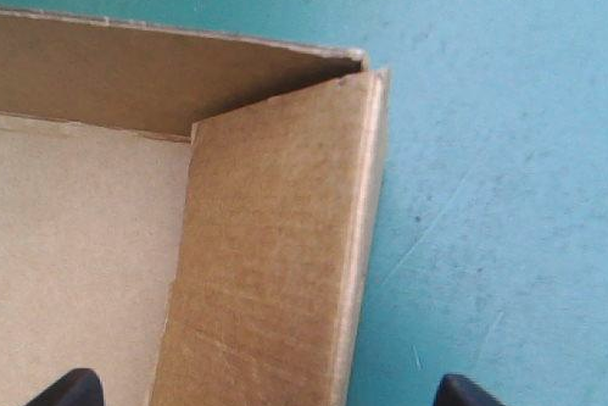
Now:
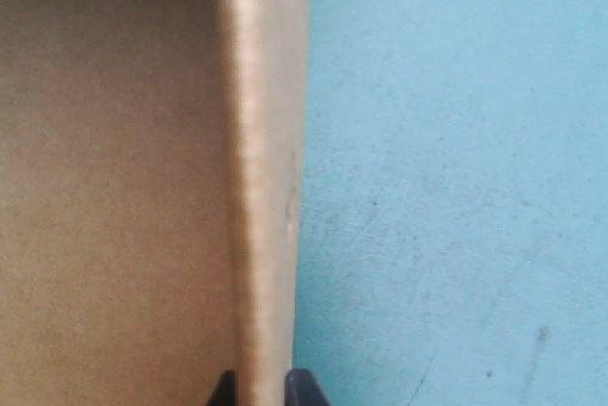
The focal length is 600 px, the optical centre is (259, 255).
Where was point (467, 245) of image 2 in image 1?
[561, 282]
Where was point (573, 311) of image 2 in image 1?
out of view
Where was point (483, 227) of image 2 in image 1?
[586, 253]
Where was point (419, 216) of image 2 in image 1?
[485, 238]
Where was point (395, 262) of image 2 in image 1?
[448, 310]
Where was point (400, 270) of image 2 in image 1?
[455, 321]
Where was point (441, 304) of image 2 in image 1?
[521, 373]
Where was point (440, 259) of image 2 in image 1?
[518, 303]
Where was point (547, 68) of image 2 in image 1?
out of view
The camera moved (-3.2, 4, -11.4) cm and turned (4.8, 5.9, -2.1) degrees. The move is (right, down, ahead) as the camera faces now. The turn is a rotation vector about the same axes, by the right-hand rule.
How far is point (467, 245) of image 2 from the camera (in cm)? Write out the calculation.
In image 1: (561, 282)
Lens distortion: small
With the camera's turn undone = (561, 282) rotated by (-4.8, -5.9, 2.1) degrees = (487, 340)
Parallax in y = 340 - 245 = 95 px
Pixels from centre = 340 - 255 = 85 px
Depth = (focal length * move down - pixels from centre * move ahead) / parallax = (600 * 4 - 85 * (-11.4)) / 95 = (2400 - (-969)) / 95 = 3369 / 95 = 35.5 cm
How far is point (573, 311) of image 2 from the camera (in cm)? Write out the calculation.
In image 1: out of view, so can't triangulate
Estimated depth: about 34.4 cm
